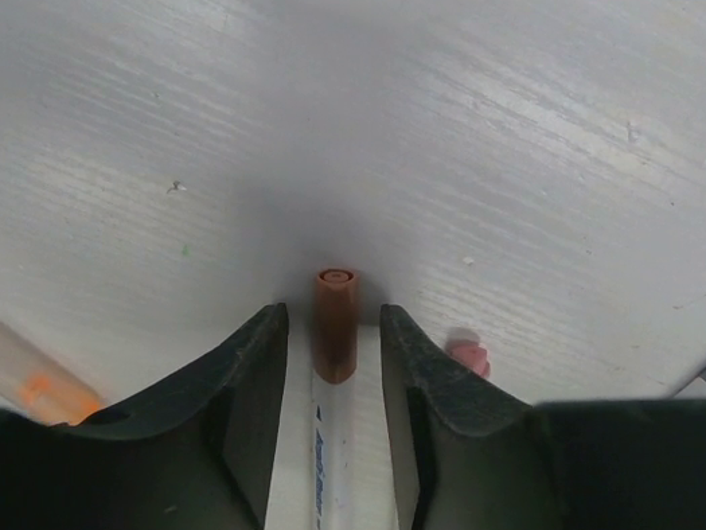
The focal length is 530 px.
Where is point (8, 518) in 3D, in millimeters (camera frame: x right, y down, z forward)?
(-26, 19, 39)

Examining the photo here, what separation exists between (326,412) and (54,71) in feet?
0.379

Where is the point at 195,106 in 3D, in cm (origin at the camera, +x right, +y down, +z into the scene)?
(-3.8, -3.9, 12.7)

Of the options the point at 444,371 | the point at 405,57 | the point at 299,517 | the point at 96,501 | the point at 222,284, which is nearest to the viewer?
the point at 96,501

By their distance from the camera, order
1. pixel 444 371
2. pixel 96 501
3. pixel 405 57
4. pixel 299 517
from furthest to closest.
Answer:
pixel 299 517, pixel 405 57, pixel 444 371, pixel 96 501

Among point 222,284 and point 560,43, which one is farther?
point 222,284

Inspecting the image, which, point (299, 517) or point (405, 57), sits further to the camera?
point (299, 517)

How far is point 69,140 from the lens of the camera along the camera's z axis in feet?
0.423

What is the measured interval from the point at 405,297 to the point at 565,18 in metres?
0.082

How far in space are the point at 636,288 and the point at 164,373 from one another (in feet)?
0.464

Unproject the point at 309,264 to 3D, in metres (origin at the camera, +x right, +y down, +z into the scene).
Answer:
(-0.012, 0.000, 0.145)

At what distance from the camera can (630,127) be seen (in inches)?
5.31

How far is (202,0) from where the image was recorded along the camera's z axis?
0.118m

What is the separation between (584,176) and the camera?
140 mm

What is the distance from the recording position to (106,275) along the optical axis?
143 mm

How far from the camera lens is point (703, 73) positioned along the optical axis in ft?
0.428

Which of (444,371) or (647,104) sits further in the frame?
(647,104)

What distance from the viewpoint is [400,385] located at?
0.110 metres

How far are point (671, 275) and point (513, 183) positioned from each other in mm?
58

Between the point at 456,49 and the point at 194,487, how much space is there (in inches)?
4.28

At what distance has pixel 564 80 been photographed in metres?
0.129

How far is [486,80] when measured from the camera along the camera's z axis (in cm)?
12.9

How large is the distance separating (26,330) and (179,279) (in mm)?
48
